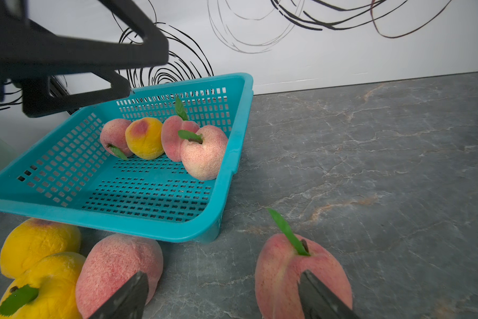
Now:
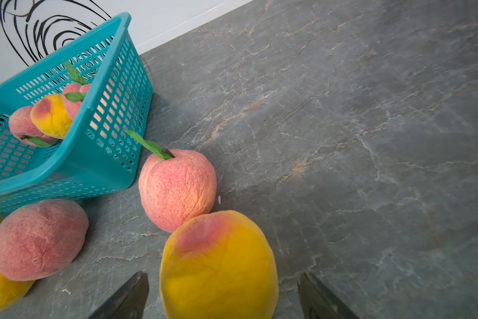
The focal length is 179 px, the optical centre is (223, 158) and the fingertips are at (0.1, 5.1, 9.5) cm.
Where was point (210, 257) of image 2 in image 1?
out of view
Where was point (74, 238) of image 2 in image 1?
[152, 286]
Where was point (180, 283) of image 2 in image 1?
out of view
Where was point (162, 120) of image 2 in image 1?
[249, 176]
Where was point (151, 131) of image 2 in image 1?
[235, 183]
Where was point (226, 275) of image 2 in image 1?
out of view
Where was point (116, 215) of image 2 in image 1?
[191, 270]
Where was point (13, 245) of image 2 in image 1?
[106, 284]
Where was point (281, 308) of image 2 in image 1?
out of view
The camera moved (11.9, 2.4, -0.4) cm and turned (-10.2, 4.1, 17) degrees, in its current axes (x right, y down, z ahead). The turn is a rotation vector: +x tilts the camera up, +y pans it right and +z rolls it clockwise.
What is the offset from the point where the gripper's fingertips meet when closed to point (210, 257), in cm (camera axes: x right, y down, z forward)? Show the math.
In image 1: out of view, so can't triangulate
Estimated depth ≈ 9.4 cm
Right of the camera ≈ -0.7 cm
Down from the camera ≈ 4.9 cm
Offset = (right, down, depth) − fingertips = (-0.7, 4.9, 9.4) − (0.1, 5.1, 9.5) = (-0.8, -0.2, -0.1) cm
Is that point where the fingertips would close? yes
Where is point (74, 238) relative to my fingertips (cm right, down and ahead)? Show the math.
In image 1: (152, 286)
Lens distortion: small
Without the rotation = (152, 286) rotated by (10.2, -4.1, -17) degrees = (179, 260)
Parallax in x = 179 − 74 = 105 px
Pixels from centre = 179 − 223 = -44 px
Depth = (focal length × move right − pixels from centre × move ahead) ÷ parallax = (179 × 11.9 − (-44) × (-0.4)) ÷ 105 = (2130.1 − 17.6) ÷ 105 = 2112.5 ÷ 105 = 20.1 cm
Right of the camera ≈ -16.8 cm
Down from the camera ≈ 8.3 cm
Offset = (right, down, depth) − fingertips = (-16.8, 8.3, 20.1) − (0.1, 5.1, 9.5) = (-16.9, 3.2, 10.6) cm
Is that point where the fingertips would close? no
